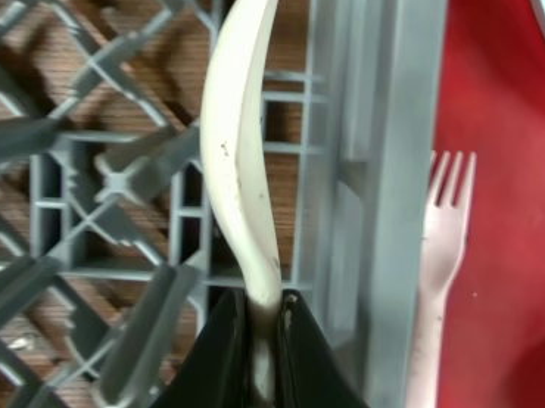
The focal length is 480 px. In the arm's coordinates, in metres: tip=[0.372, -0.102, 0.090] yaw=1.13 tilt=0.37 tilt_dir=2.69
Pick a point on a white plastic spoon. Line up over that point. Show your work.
White plastic spoon: pixel (243, 130)
Where the gripper would land: (262, 209)
Gap right in the picture ≈ -0.004 m
Gap up in the picture ≈ 0.037 m
Picture right, in the arm's axes = (cos(yaw), sin(yaw)) = (cos(1.13), sin(1.13)) = (0.427, 0.904)
Picture up, in the arm's axes = (-sin(yaw), cos(yaw)) = (-0.904, 0.427)
Move = gap right × picture right + gap up × picture up = -0.004 × (0.427, 0.904) + 0.037 × (-0.904, 0.427) = (-0.035, 0.012) m
New position = tip + move = (0.372, -0.102) + (-0.035, 0.012) = (0.337, -0.090) m
Distance to move = √((-0.035)² + 0.012²) = 0.037 m
Lined up before moving (within 0.02 m)? 0.037 ≥ 0.02, so no
